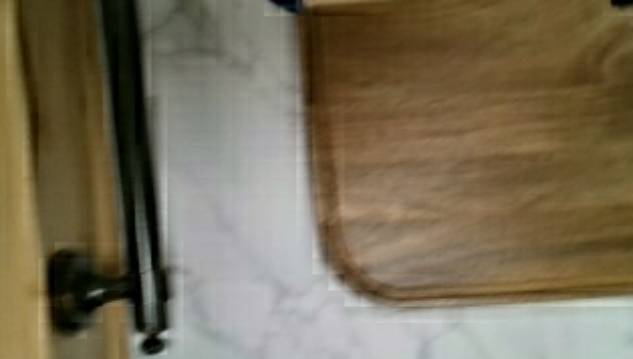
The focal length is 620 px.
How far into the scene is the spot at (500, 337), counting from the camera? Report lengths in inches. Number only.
17.6

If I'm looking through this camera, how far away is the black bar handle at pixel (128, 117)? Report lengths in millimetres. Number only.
368

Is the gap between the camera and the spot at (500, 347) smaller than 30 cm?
no

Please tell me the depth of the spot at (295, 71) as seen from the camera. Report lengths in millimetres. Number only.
455

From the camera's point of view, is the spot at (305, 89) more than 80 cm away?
no

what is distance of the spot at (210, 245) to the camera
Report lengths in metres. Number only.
0.456

